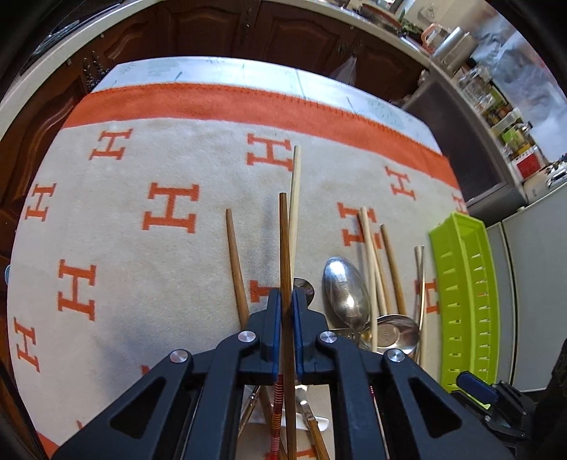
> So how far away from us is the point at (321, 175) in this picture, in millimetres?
212 millimetres
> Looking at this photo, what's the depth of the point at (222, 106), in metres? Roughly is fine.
0.21 metres
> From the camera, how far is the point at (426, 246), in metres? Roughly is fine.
0.23 metres
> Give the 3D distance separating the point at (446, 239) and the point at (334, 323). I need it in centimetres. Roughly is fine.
18 centimetres
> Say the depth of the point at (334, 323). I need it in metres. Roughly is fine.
0.16 metres
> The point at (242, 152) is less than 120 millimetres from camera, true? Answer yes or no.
no
